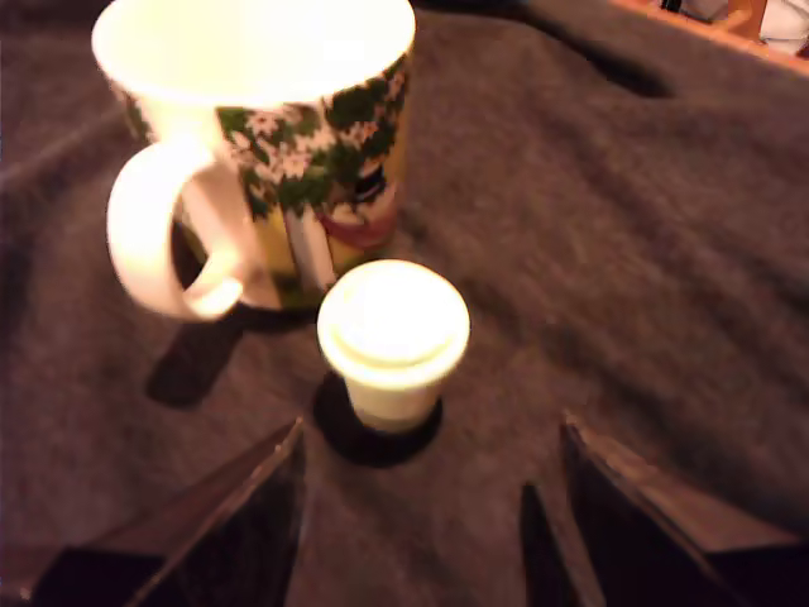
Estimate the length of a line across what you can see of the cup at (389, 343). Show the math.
Physical size ≈ 3.5 cm
Opposite edges: (322, 305), (448, 376)
Size in the image = √((448 - 322)² + (376 - 305)²) = 145 px
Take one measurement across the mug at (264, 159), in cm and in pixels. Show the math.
Physical size ≈ 7.4 cm
Opposite edges: (129, 159), (403, 159)
Size in the image = 403 - 129 = 274 px
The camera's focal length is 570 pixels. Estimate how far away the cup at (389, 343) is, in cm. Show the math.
Depth = focal length × physical size / size in the image = 570 × 3.5 / 145 = 13.8 cm
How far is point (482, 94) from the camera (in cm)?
27.1
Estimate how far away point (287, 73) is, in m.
0.18
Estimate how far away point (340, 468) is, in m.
0.16
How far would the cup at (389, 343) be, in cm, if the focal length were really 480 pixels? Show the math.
Depth = focal length × physical size / size in the image = 480 × 3.5 / 145 = 11.6 cm
